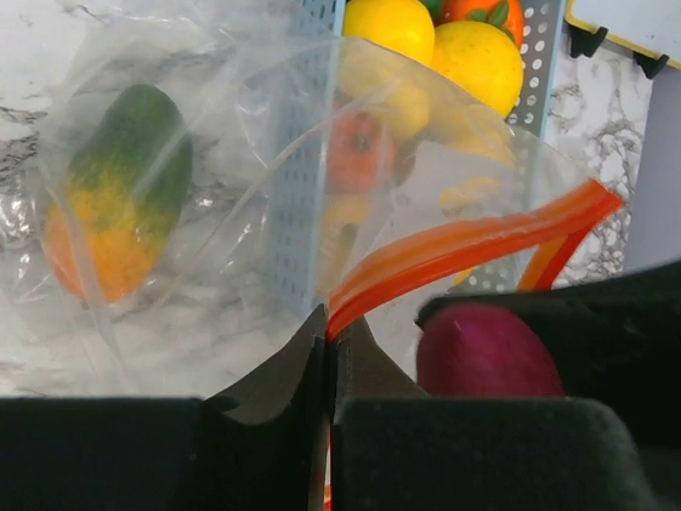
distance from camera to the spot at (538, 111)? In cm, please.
38.7 centimeters
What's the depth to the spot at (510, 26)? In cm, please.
37.6 centimeters
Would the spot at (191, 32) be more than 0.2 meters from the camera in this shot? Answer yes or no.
yes
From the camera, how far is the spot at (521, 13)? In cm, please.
38.2 centimeters
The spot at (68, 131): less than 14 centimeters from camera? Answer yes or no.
no
